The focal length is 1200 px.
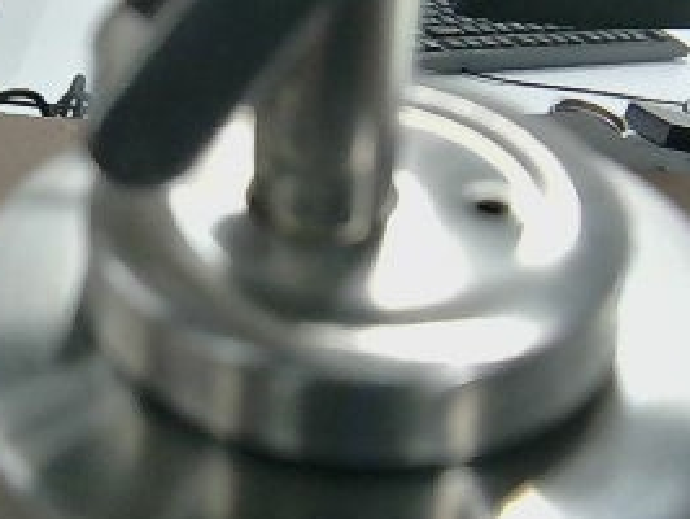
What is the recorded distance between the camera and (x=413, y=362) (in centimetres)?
11.7

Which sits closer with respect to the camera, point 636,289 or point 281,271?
point 281,271

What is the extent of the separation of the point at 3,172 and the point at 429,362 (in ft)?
1.535

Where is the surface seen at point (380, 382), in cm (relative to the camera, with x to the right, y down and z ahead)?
(0.3, 1.2, 11.5)

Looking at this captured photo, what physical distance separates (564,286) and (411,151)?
26 mm

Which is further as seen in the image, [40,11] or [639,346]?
[40,11]

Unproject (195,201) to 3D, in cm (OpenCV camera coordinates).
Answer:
(-1.6, -0.6, 13.1)

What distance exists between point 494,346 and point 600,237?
0.073ft

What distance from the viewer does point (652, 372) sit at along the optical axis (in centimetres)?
14.0

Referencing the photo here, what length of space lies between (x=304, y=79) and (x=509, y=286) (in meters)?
0.030

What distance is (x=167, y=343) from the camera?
11.9 cm

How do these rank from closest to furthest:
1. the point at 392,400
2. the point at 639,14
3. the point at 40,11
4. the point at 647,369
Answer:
the point at 392,400, the point at 647,369, the point at 639,14, the point at 40,11

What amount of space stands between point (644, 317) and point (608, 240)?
0.017 metres

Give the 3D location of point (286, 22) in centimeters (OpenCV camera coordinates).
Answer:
(-0.5, -2.2, 11.0)

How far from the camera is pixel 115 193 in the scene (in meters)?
0.129

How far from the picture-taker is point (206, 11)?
10.9cm

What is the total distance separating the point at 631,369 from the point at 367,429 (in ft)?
0.125

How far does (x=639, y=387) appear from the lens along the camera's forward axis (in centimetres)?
13.8

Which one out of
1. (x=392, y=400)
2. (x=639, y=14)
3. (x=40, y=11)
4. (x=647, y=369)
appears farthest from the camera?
(x=40, y=11)

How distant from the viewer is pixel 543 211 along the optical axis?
13.6 cm

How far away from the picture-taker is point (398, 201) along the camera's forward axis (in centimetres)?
13.4

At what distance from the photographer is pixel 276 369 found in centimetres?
11.5
